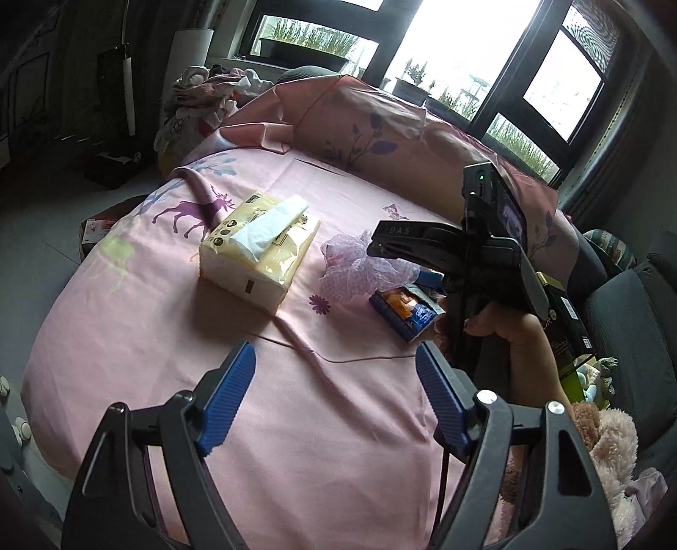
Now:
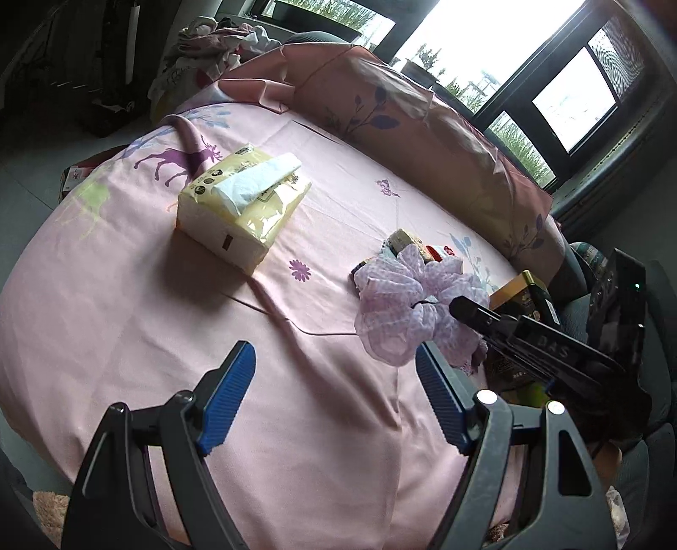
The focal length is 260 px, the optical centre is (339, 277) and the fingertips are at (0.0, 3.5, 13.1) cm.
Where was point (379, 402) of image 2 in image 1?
[406, 418]
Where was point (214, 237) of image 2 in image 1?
[237, 283]
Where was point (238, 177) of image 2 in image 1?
[251, 226]
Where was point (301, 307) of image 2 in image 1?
[324, 338]
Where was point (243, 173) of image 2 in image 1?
[255, 222]
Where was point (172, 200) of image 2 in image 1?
[193, 250]
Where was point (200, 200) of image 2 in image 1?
[219, 251]
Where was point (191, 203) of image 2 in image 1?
[211, 254]
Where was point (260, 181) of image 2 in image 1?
[271, 227]
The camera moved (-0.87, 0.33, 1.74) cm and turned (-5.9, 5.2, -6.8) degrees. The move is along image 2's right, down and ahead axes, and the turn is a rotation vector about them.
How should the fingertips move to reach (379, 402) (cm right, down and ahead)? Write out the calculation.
Match in image 1: (406, 418)
Lens distortion: too large to triangulate
Depth by eye ≈ 21.9 cm
Right of the camera ≈ 3.7 cm
Down from the camera ≈ 11.6 cm
From the fingertips = (right, down, depth) - fingertips = (3.7, 11.6, 21.9) - (0.0, 3.5, 13.1) = (3.7, 8.1, 8.8) cm
Between the fingers? no
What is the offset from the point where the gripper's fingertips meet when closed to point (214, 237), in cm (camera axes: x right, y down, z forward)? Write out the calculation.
Match in image 1: (237, 283)
Lens distortion: small
With the camera's turn undone = (237, 283) rotated by (5.9, -5.2, 6.8) degrees = (210, 242)
Shift in y = 242 - 237 = 5 px, too small to triangulate
Depth by eye ≈ 19.9 cm
Right of the camera ≈ -10.5 cm
Down from the camera ≈ -3.4 cm
From the fingertips = (right, down, depth) - fingertips = (-10.5, -3.4, 19.9) - (0.0, 3.5, 13.1) = (-10.5, -6.9, 6.8) cm
Between the fingers? no
